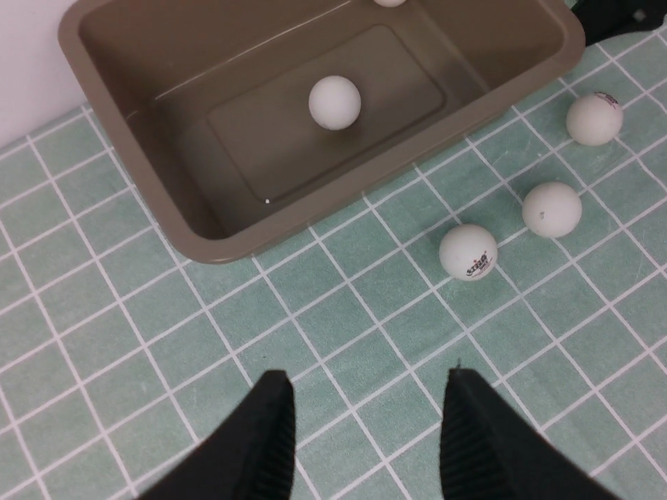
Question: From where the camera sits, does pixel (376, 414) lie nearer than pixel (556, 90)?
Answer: yes

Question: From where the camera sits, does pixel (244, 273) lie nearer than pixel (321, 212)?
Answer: no

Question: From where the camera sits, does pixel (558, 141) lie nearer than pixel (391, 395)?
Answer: no

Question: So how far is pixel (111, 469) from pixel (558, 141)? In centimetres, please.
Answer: about 40.1 cm

